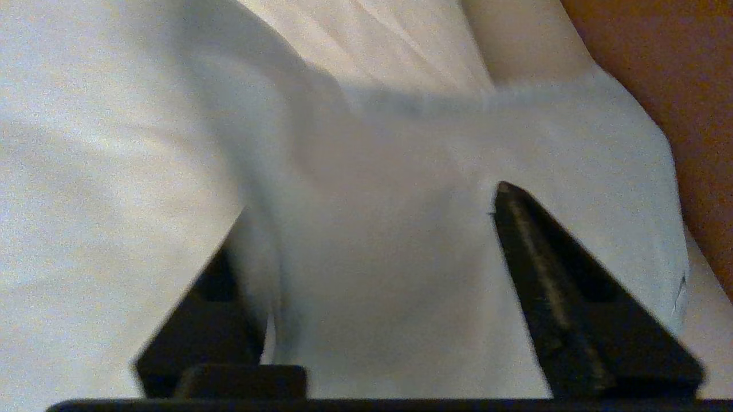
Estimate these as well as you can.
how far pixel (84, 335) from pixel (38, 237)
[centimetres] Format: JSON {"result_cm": 8.2}
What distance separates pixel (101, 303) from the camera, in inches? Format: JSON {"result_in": 10.7}
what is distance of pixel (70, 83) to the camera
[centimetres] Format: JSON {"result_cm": 32.5}
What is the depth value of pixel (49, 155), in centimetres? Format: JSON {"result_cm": 29.6}
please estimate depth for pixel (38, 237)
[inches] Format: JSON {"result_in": 10.7}
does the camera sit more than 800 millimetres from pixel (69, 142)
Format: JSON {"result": false}
